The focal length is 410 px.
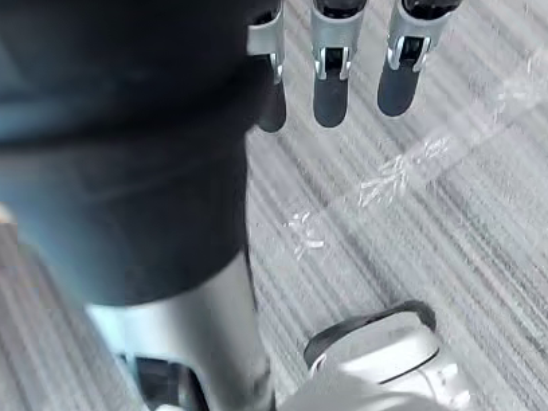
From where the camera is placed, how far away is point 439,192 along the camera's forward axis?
0.572 m

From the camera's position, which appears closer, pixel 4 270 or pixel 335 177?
pixel 335 177

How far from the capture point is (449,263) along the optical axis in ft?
1.825

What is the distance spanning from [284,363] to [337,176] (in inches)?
11.50

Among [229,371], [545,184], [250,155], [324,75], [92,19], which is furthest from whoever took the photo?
[250,155]

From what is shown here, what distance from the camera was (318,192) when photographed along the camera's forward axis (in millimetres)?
620

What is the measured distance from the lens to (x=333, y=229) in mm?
606

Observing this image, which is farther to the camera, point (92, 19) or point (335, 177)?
point (335, 177)

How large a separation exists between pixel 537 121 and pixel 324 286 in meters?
0.375

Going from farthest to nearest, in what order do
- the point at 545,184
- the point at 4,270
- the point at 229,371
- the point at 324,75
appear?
the point at 4,270 → the point at 545,184 → the point at 324,75 → the point at 229,371

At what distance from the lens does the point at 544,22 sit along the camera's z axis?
0.566 m

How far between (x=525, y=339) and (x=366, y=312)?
0.210 meters

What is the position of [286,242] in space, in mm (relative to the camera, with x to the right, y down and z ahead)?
(20, 57, 624)

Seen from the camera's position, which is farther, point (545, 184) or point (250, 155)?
point (250, 155)

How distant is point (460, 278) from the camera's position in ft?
1.809

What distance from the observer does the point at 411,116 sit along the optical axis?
59.9 cm

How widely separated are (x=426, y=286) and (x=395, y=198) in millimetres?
133

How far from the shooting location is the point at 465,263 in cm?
55.1

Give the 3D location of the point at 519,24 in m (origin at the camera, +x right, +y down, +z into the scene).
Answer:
(0.349, -0.257, 0.575)

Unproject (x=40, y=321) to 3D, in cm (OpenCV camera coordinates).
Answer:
(-42.8, 21.4, 75.6)

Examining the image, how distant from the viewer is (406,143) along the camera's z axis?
1.951ft

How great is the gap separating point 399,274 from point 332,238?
0.358 ft
